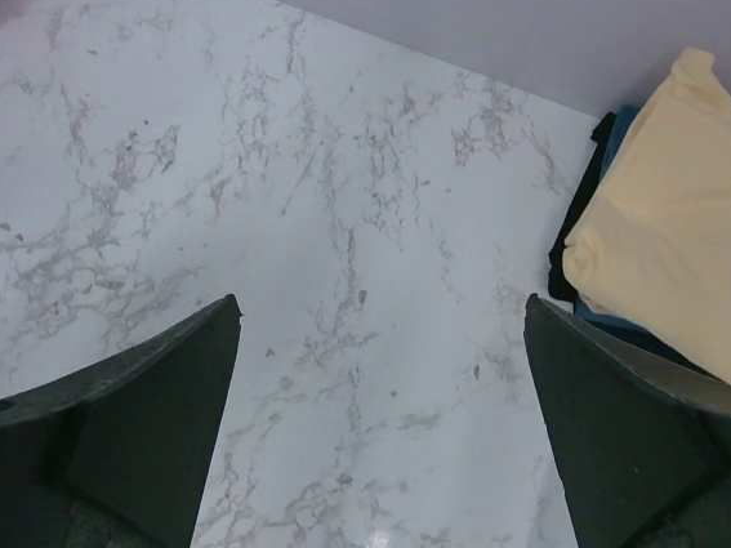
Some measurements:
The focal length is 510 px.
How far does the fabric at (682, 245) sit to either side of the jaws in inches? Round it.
Right by 11 inches
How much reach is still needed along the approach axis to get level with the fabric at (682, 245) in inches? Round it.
8 inches
